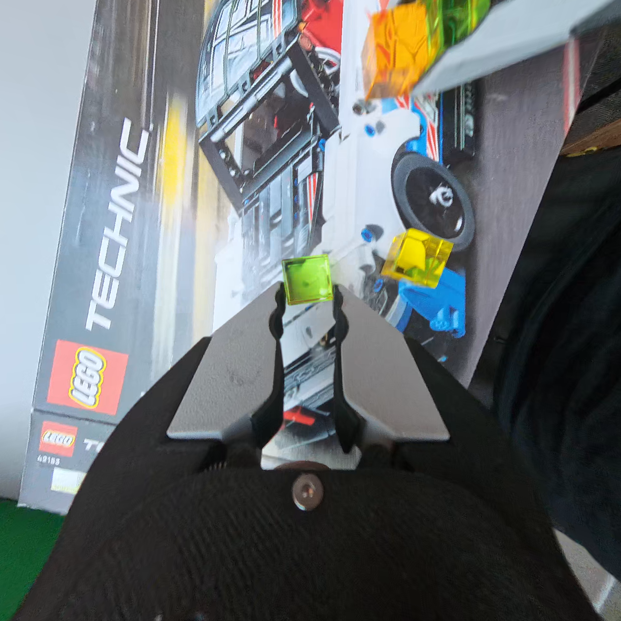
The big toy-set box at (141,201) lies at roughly 14.7 cm from the camera.
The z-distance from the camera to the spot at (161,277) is 15.4 cm.
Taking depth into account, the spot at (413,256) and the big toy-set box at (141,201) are 15.4 cm apart.
